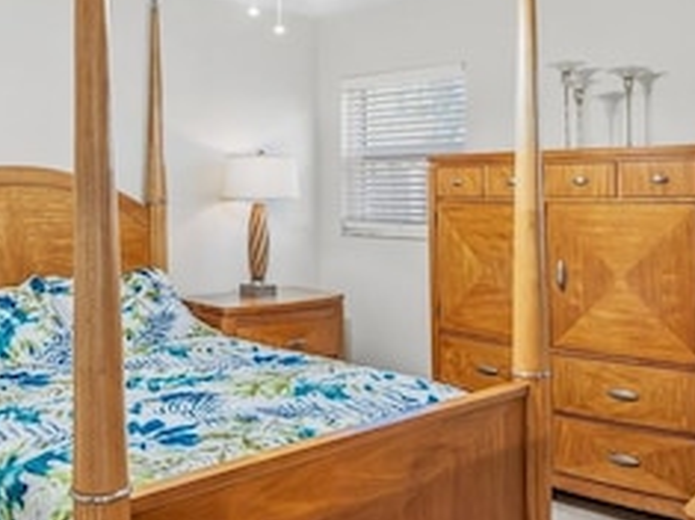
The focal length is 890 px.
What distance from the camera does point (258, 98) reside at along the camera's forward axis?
5.04 metres

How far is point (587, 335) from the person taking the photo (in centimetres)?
382

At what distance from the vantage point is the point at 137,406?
2814mm

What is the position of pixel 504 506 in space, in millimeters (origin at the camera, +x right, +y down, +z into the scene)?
(462, 742, 2845)

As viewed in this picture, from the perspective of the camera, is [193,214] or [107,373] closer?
[107,373]

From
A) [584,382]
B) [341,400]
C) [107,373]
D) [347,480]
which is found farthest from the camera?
[584,382]

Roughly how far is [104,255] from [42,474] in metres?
0.73

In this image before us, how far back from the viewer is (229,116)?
488 centimetres

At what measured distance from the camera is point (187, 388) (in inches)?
119

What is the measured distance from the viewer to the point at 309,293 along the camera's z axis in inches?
191

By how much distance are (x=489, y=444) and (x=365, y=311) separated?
254cm

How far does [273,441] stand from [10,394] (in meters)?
1.02

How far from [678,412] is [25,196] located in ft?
9.44

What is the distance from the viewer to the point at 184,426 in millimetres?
2592

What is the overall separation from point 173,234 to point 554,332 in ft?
6.50

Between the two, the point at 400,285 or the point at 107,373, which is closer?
the point at 107,373

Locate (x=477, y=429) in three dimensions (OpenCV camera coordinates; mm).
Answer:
(367, 489, 2708)

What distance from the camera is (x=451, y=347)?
430 centimetres

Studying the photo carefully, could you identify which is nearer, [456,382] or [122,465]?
[122,465]

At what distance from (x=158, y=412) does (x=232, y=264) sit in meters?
2.23

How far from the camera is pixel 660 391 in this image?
363 centimetres

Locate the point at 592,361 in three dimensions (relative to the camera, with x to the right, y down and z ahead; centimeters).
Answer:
(99, 40, 382)

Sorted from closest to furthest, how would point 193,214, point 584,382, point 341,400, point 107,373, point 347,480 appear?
point 107,373 → point 347,480 → point 341,400 → point 584,382 → point 193,214
